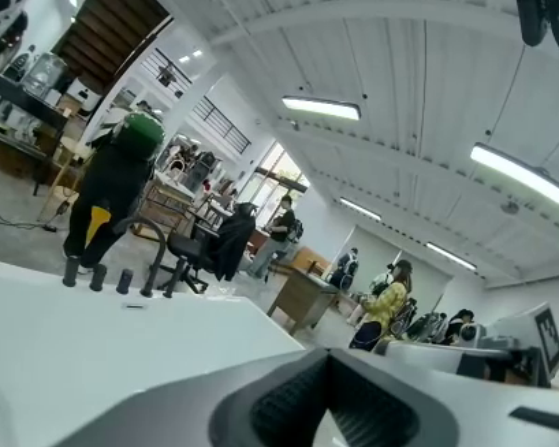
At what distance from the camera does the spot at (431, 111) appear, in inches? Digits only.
61.8
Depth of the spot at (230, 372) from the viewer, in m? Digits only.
0.075
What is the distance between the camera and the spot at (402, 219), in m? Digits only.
3.673
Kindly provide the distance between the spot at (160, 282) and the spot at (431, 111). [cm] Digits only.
298.1
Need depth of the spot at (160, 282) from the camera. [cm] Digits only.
175.0
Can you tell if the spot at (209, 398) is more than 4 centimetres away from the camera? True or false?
true
